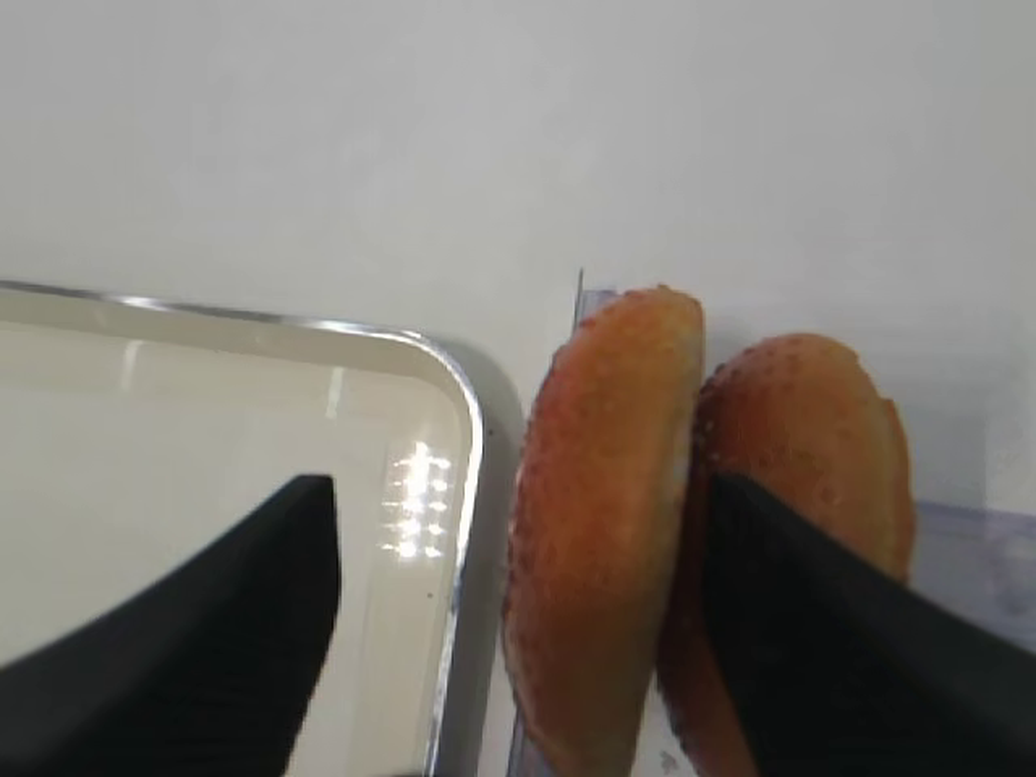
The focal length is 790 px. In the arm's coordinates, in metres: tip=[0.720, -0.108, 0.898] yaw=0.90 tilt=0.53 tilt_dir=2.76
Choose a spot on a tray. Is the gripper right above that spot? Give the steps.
Tray: pixel (288, 502)
Going straight down, the gripper lands at: (523, 523)
Error right in the image ≈ -0.027 m
Error up in the image ≈ 0.004 m
Image right, in the arm's axes = (cos(yaw), sin(yaw)) = (cos(0.90), sin(0.90)) = (0.622, 0.783)
Image up, in the arm's axes = (-sin(yaw), cos(yaw)) = (-0.783, 0.622)
Move = error right × image right + error up × image up = -0.027 × (0.622, 0.783) + 0.004 × (-0.783, 0.622) = (-0.020, -0.019) m
Goal = tip + move = (0.720, -0.108) + (-0.020, -0.019) = (0.700, -0.127) m
Length of the move = √((-0.020)² + (-0.019)²) = 0.028 m
Lined up (within 0.02 m)? 0.028 ≥ 0.02, so no
